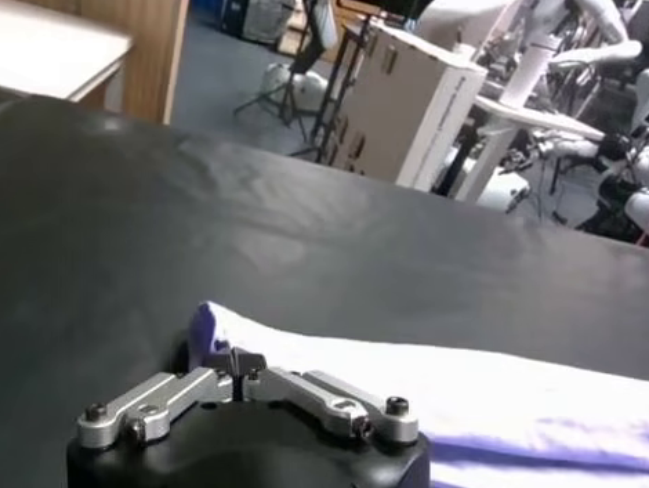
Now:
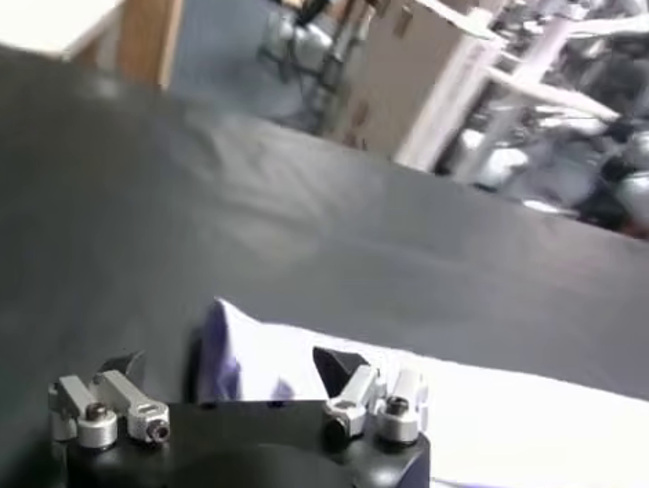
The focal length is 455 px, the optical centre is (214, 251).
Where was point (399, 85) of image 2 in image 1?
[391, 117]
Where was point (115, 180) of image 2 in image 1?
[118, 200]
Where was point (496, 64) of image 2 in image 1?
[482, 93]
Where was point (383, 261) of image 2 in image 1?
[371, 266]
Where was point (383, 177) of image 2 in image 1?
[371, 194]
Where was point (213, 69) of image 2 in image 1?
[215, 115]
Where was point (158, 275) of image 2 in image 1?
[157, 279]
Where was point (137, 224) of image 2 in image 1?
[138, 237]
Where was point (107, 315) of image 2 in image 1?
[111, 312]
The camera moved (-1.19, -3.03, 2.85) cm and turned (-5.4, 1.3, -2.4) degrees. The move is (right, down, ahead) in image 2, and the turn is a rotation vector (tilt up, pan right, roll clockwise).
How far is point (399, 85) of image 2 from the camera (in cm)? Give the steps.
Match in image 1: (391, 117)
Lens distortion: small
Corrected for the turn = (391, 117) rotated by (5.4, -1.3, 2.4) degrees = (391, 78)
Disparity in x = 391 - 399 = -8 px, too small to triangulate
Estimated depth ≈ 129.1 cm
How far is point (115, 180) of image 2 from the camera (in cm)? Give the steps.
Match in image 1: (118, 200)
Lens distortion: small
Corrected for the turn = (118, 200) rotated by (5.4, -1.3, 2.4) degrees = (109, 151)
Disparity in y = 151 - 180 = -29 px
Pixels from centre = 151 - 251 = -100 px
Depth = (focal length * move down - pixels from centre * move ahead) / disparity = (455 * (-3.03) - (-100) * 2.85) / (-29) = (-1378.65 - (-285)) / (-29) = -1093.65 / (-29) = 37.7 cm
